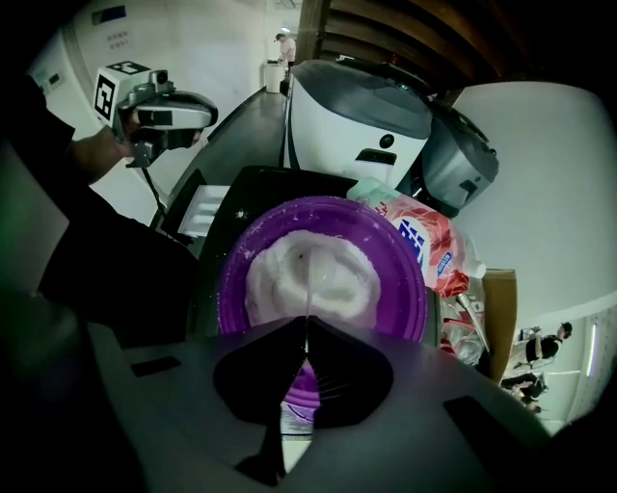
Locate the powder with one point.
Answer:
[275, 289]

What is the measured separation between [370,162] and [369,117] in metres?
0.159

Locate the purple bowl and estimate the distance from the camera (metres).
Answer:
(229, 285), 0.095 metres

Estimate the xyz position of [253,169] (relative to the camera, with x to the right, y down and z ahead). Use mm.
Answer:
(-139, -197, 340)

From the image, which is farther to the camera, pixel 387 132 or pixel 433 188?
pixel 433 188

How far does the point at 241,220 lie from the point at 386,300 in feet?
0.952

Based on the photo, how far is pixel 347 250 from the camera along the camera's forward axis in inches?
6.81

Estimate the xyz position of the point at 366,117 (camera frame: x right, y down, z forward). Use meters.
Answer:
(0.167, -0.354, 0.309)

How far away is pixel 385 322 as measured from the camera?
0.137 metres

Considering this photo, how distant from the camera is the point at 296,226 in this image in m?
0.152

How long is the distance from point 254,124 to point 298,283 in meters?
2.771

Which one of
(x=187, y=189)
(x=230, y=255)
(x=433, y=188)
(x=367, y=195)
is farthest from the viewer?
(x=433, y=188)

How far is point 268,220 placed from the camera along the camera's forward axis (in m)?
0.114

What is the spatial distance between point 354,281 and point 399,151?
53.2cm

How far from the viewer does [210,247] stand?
10.20 inches

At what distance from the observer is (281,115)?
2084mm

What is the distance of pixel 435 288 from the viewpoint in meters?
0.195

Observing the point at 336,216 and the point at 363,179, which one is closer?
the point at 336,216

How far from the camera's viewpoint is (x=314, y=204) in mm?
128

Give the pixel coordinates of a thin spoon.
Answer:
(310, 285)
